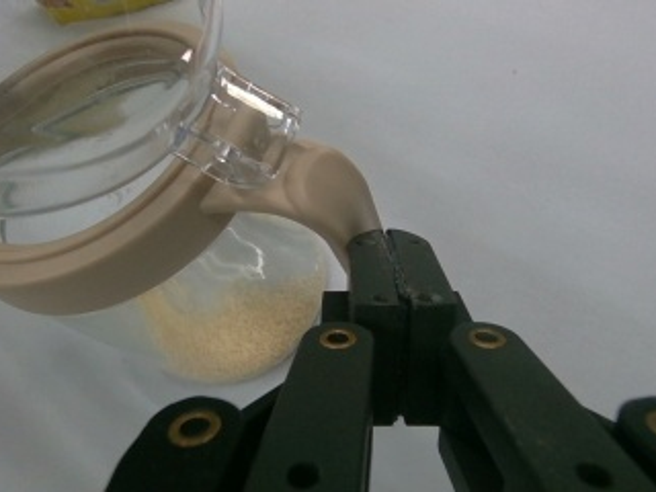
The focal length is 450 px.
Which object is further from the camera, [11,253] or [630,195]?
[630,195]

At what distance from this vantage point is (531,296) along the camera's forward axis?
0.508 ft

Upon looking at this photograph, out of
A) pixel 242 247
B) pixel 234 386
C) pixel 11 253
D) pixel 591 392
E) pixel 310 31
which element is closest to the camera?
pixel 11 253

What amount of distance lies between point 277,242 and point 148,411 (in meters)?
0.080

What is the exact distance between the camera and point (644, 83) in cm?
18.9

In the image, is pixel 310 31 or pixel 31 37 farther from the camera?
pixel 31 37

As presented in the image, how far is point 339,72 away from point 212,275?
12.6 cm

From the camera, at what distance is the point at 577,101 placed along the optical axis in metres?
0.192

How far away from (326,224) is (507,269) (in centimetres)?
10.3

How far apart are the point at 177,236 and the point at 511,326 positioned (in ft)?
0.390

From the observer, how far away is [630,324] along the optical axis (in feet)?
0.467

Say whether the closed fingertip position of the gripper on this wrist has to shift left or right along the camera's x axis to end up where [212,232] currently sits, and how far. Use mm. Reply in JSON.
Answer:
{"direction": "left", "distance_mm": 36}

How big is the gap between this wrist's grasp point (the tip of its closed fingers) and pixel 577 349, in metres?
0.079

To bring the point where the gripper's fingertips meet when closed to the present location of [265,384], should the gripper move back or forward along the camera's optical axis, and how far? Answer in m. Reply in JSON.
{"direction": "forward", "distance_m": 0.051}

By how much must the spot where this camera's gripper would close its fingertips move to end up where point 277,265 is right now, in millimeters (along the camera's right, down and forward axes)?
(-35, 2, 74)

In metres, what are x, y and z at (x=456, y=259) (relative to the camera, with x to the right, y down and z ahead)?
(0.049, 0.005, 0.169)

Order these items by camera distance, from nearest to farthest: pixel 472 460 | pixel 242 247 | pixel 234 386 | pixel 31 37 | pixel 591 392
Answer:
pixel 472 460 < pixel 591 392 < pixel 234 386 < pixel 242 247 < pixel 31 37

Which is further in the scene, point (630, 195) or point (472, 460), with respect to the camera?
point (630, 195)

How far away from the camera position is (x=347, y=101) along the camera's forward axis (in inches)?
8.83

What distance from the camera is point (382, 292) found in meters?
0.078

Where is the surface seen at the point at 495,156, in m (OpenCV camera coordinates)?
(0.072, -0.038, 0.188)

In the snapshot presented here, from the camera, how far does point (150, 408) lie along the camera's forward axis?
0.168 metres

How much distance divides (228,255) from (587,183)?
150 mm

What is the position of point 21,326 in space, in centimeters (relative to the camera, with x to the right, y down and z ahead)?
(-13.4, 3.5, 20.0)

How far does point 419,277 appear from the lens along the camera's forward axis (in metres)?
0.082

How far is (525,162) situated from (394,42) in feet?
0.345

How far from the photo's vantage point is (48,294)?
0.303 feet
